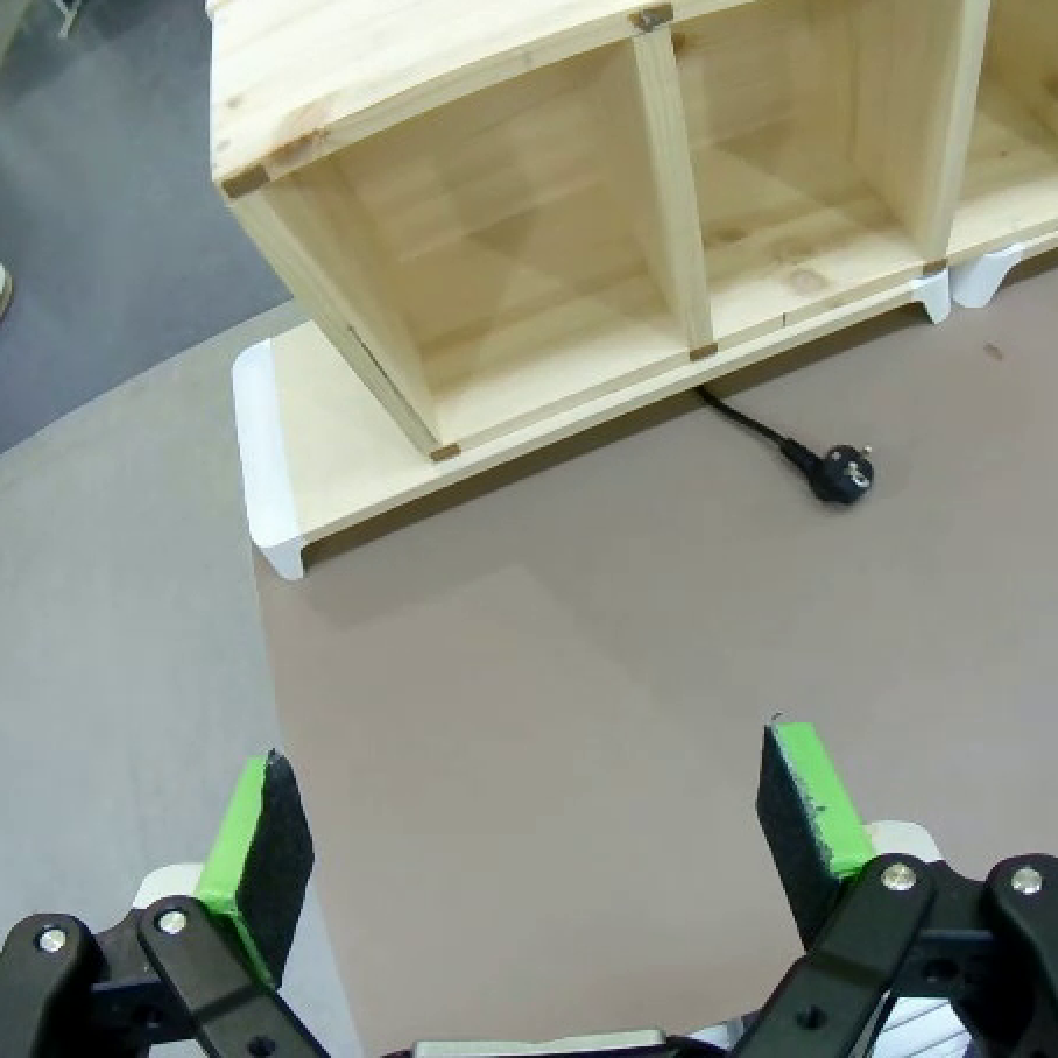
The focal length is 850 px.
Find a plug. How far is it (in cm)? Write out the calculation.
Location: (840, 476)
Edge pixels: (798, 470), (872, 477)
Apparent size = √((872 - 798)² + (477 - 470)²) = 74 px
Real size ≈ 5.3 cm
Depth = focal length · real size / apparent size = 850 · 5.3 / 74 = 60.9 cm
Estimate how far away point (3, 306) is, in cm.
216.7
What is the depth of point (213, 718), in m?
1.464
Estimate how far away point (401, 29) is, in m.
0.354
